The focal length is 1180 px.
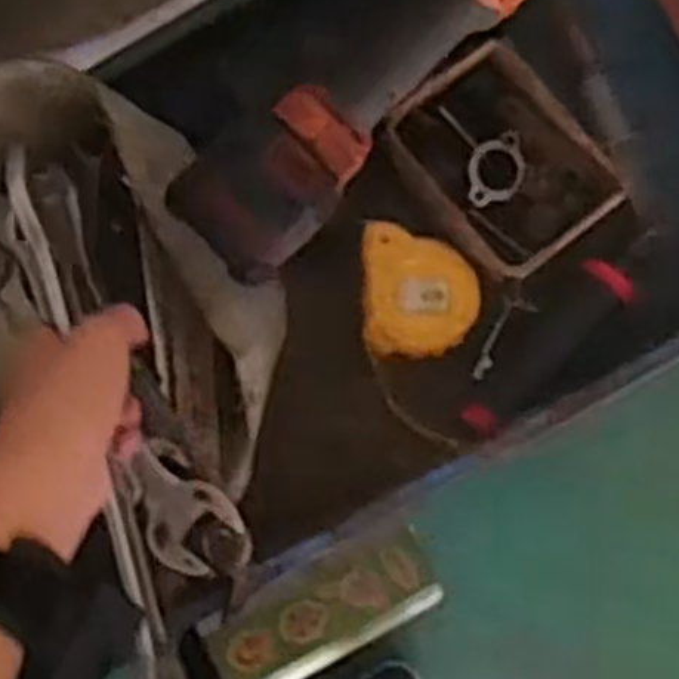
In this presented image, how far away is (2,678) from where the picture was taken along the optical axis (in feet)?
1.41

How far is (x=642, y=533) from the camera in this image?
174.1 cm

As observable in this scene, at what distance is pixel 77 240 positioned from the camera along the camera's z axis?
2.325 ft

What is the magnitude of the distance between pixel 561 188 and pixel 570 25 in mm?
117

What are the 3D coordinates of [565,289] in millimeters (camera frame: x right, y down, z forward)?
(146, -33, 773)

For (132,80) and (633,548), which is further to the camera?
(633,548)

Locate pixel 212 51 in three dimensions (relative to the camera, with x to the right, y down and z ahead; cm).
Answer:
(-7.9, -18.0, 72.3)

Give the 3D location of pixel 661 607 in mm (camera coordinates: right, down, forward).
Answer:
(461, 382, 1752)

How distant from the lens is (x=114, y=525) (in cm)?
55.7

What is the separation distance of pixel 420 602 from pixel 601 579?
931mm

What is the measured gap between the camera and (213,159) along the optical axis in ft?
2.15

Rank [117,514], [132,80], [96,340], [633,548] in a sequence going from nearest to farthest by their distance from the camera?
[96,340] → [117,514] → [132,80] → [633,548]

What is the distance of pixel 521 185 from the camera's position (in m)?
0.77

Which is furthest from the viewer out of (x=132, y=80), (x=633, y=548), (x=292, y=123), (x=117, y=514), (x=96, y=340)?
(x=633, y=548)

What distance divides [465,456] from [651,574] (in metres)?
1.12

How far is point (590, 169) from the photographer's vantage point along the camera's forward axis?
0.74 m

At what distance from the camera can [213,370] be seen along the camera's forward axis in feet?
2.30

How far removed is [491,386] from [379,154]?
0.16 meters

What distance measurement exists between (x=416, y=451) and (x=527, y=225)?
162 mm

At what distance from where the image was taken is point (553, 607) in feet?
5.66

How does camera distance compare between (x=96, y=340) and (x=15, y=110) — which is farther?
(x=15, y=110)

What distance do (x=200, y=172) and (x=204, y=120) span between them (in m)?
0.09

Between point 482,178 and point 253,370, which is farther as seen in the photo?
point 482,178
